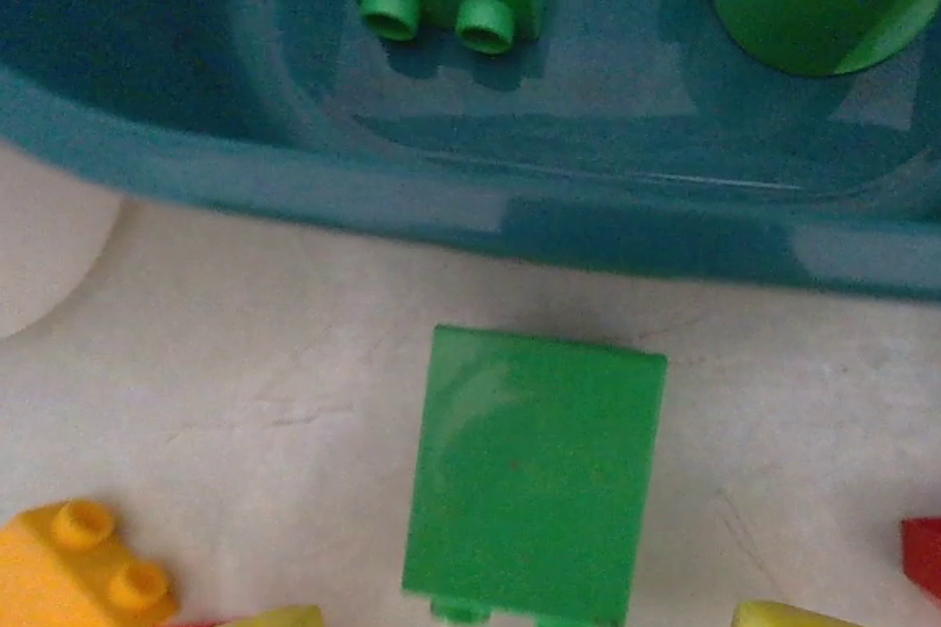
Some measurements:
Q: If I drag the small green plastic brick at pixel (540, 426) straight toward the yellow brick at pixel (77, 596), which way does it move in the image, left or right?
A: left
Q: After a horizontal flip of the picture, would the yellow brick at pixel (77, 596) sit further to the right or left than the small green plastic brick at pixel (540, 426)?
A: right
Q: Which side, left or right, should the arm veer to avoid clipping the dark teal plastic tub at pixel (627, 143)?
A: left
